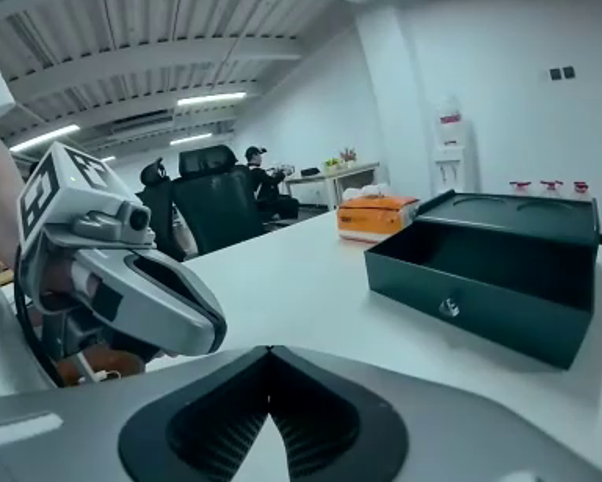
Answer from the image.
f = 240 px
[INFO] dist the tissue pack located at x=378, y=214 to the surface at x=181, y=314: 389 millimetres
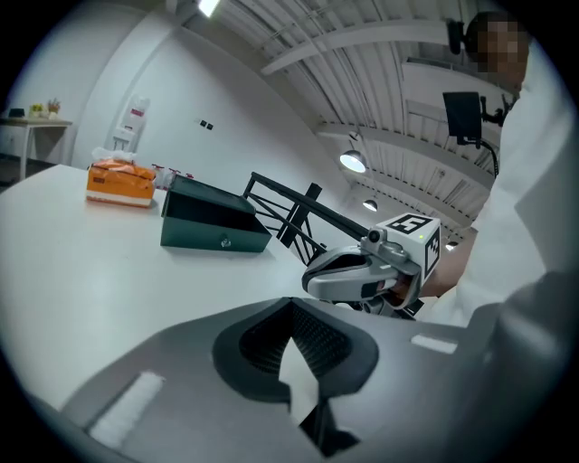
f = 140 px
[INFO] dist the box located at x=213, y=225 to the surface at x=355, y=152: 2632 millimetres
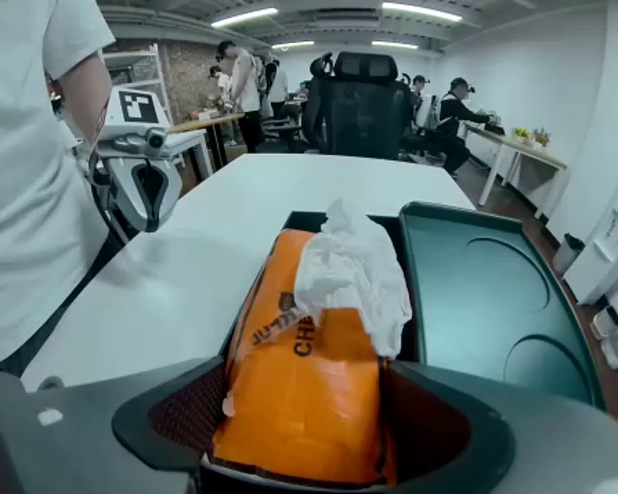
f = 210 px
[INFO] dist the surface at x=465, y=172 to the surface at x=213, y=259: 3905 millimetres
